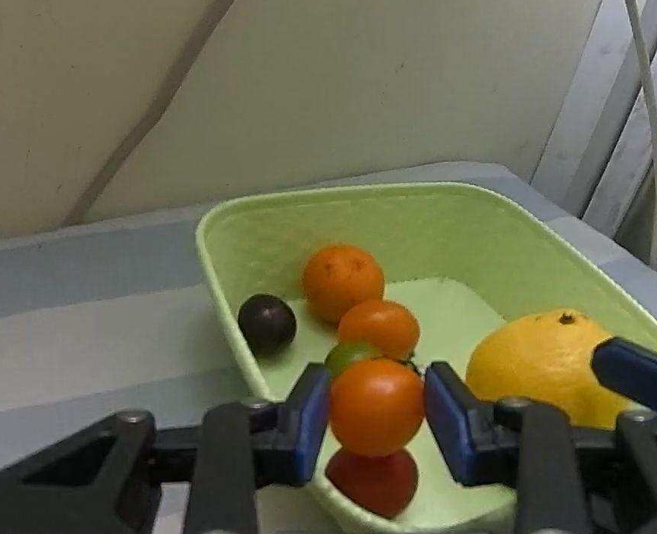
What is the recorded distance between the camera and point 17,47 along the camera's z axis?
0.239 meters

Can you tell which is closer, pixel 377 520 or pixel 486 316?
pixel 377 520

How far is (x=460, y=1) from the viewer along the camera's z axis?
1.196 ft

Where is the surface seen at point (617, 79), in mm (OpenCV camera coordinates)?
(262, -172, 448)

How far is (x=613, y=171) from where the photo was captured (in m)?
0.513

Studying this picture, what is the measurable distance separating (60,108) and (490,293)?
258mm

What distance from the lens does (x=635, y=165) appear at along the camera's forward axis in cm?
49.1

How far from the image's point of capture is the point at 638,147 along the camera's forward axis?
0.483m

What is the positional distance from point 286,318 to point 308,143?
175mm

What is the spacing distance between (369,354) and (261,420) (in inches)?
4.33

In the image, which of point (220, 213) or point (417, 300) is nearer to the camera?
point (220, 213)

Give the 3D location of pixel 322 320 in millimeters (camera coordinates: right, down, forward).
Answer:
(-3, 26, 273)

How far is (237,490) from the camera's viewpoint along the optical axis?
0.077 m

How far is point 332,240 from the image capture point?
0.922ft

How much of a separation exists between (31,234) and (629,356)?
1.016 feet

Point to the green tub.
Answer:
[213,271]

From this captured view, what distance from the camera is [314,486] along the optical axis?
5.52 inches

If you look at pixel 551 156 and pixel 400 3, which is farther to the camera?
pixel 551 156
